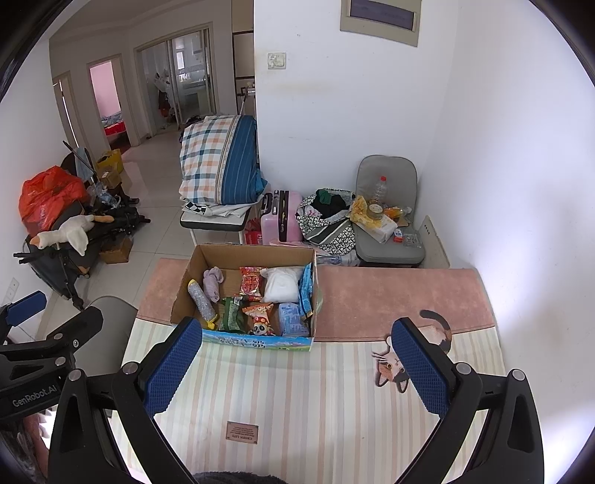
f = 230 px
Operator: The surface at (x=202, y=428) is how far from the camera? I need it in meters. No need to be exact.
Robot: About 0.38 meters.
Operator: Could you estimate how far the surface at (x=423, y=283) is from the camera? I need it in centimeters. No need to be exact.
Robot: Approximately 66 centimeters.
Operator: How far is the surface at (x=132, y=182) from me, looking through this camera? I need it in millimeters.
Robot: It's 2307 millimeters away.
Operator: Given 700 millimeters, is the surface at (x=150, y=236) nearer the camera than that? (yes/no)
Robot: No.
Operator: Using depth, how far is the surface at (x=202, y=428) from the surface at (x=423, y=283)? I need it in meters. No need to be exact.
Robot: 0.75 meters or so.
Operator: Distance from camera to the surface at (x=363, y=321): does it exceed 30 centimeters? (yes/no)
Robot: Yes.
